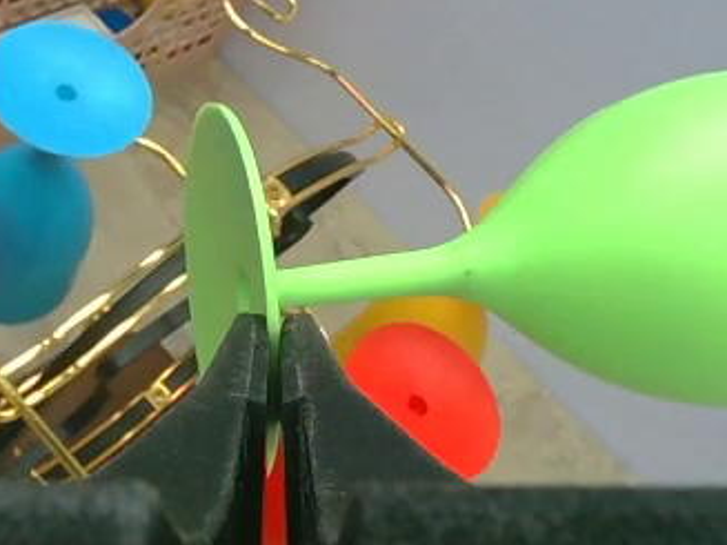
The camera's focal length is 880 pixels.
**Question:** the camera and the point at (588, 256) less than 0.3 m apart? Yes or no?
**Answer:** Yes

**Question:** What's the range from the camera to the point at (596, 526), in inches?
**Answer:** 1.4 in

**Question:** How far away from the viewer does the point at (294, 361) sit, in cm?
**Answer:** 11.8 cm

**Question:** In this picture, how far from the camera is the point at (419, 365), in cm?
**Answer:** 39.0 cm

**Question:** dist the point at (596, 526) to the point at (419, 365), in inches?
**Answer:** 14.0 in

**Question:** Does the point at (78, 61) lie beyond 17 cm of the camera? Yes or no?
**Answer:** Yes

